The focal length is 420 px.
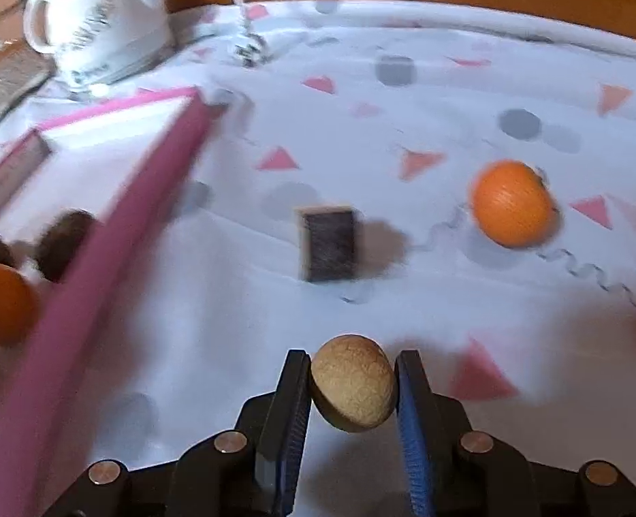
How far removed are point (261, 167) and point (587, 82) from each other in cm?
22.8

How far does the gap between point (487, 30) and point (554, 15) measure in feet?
0.256

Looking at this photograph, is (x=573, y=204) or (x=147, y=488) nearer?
(x=147, y=488)

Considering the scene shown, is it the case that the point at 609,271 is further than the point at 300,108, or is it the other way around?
the point at 300,108

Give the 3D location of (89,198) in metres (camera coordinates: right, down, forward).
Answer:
(-0.151, -0.038, 0.245)

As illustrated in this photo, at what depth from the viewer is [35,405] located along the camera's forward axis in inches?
4.92

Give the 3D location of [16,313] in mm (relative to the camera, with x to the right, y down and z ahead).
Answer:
(-145, 27, 163)

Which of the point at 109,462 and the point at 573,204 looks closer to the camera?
the point at 109,462

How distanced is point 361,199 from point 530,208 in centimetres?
8.6

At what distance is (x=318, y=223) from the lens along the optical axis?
0.520 feet

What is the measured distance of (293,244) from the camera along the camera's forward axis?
0.639 feet

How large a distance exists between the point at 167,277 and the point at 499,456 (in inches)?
6.11

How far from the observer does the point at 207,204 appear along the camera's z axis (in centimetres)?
20.7

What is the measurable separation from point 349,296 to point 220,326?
0.176ft

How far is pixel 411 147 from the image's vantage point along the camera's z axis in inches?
9.41

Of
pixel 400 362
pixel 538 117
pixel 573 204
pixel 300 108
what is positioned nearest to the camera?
pixel 400 362

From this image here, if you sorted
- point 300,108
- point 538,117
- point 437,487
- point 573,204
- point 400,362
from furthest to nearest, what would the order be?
point 300,108
point 538,117
point 573,204
point 400,362
point 437,487

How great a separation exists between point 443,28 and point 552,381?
359mm

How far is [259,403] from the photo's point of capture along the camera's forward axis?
9.6 cm

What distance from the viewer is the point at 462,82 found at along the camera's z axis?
265mm

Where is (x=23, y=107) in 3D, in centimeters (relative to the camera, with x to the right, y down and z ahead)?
(-44.1, -21.7, 48.0)

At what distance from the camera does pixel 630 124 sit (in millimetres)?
222

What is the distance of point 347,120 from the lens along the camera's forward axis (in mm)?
265
